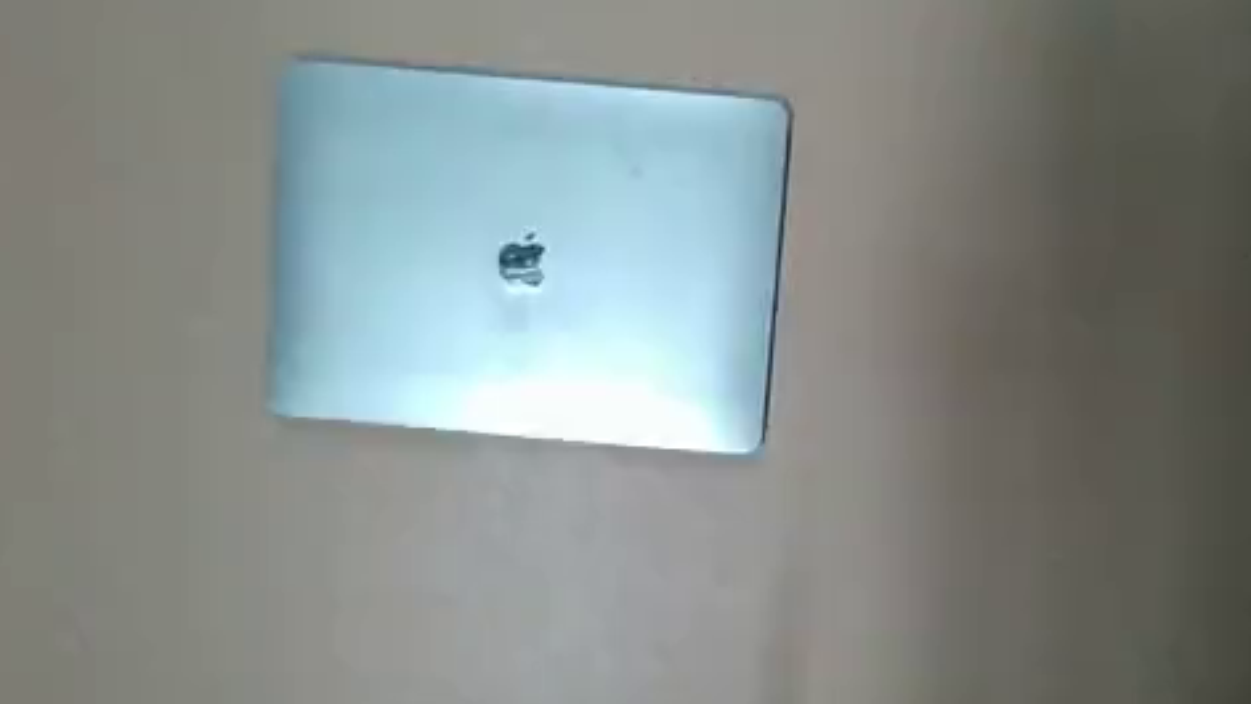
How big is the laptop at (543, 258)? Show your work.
True size ≈ 30.3 cm
Edges: (275, 235), (776, 278)
Apparent size = sqrt((776 - 275)^2 + (278 - 235)^2) = 503 px
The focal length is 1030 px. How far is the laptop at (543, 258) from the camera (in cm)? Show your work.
Distance = focal length * true size / apparent size = 1030 * 30.3 / 503 = 62.0 cm
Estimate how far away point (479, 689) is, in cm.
64.8
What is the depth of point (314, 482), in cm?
63.5
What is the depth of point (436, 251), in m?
0.620
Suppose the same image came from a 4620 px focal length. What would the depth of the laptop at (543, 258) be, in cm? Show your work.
Distance = focal length * true size / apparent size = 4620 * 30.3 / 503 = 278.3 cm
